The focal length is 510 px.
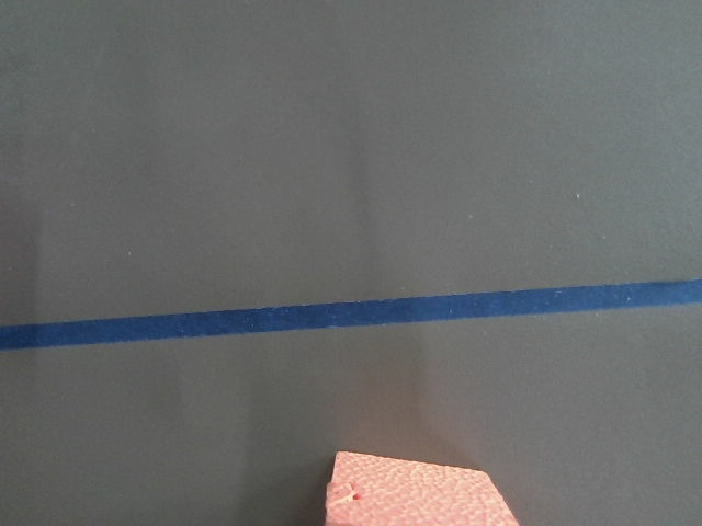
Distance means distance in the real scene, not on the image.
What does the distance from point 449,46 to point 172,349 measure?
169 mm

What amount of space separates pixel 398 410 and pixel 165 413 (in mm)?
95

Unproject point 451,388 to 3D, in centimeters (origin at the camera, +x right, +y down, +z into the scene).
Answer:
(4.0, 4.9, 20.5)

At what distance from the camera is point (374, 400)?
206 millimetres

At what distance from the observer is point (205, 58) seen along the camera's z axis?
0.699ft

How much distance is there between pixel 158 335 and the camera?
20.8cm

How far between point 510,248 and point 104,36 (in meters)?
0.19

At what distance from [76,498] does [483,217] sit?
0.657ft

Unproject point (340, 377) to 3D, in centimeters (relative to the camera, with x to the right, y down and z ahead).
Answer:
(-0.4, 4.5, 20.6)

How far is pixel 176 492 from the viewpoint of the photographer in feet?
0.67

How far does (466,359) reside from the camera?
0.21 metres

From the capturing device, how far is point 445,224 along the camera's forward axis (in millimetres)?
208

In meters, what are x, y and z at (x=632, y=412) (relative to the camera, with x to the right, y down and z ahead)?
(0.112, 0.059, 0.204)

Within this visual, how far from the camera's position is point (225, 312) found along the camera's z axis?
0.21 metres

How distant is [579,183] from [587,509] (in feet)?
0.43

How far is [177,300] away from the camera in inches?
8.21

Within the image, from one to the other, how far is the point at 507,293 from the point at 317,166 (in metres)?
0.09

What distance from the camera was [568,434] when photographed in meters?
0.20
